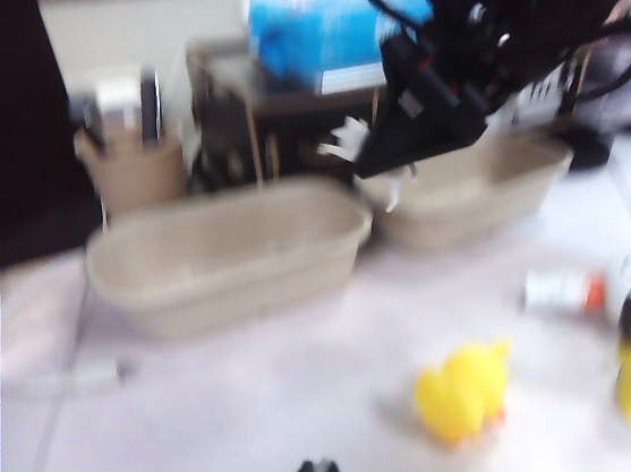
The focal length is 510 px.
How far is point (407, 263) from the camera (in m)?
0.400
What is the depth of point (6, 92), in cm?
32.7
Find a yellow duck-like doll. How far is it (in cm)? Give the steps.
Position in the image: (459, 396)
Endpoints: (463, 346), (463, 440)
Size in the image = 440 − 346 = 94 px
Real size ≈ 4.6 cm
Distance = focal length × real size / size in the image = 510 × 4.6 / 94 = 25.0 cm
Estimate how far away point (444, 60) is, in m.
0.208
